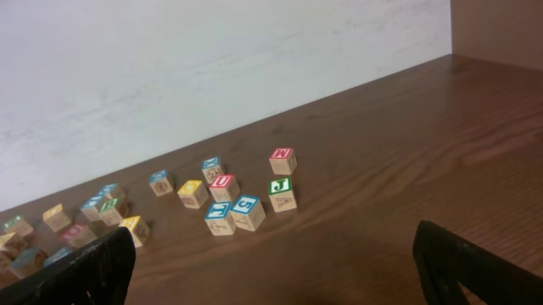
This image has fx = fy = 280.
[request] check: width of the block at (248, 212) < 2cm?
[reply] No.
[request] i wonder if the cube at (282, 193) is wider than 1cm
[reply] Yes.
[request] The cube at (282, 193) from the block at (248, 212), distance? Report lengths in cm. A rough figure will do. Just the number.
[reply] 5
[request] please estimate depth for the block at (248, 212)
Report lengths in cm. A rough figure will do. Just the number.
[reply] 33
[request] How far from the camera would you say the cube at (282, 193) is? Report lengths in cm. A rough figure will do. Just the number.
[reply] 34
